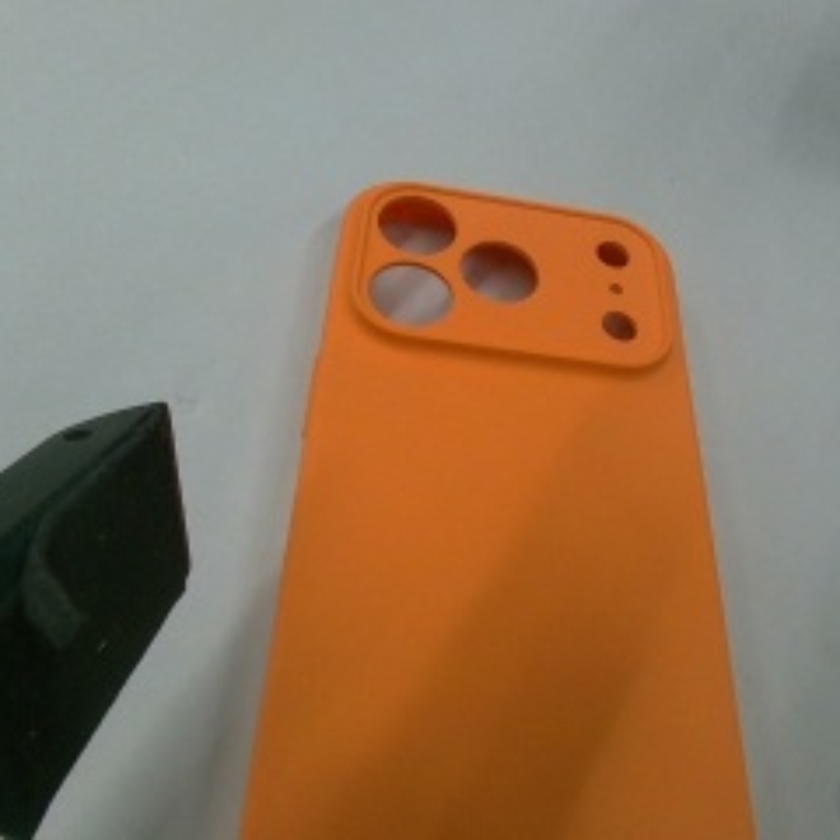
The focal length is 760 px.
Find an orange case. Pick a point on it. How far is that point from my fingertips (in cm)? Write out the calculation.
Where the fingertips would meet: at (545, 463), depth ≈ 11.2 cm
Orange case: at (498, 684), depth ≈ 11.4 cm
Ahead = object depth - fingertip depth = 11.4 - 11.2 = 0.2 cm
Right of the fingertips ≈ -0.7 cm
Down from the fingertips ≈ 3.3 cm
Distance = √(ahead² + right² + down²) = √(0.2² + (-0.7)² + 3.3²) = 3.4 cm
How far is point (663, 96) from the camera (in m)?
0.224
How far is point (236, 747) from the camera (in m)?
0.114
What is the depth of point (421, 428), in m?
0.135
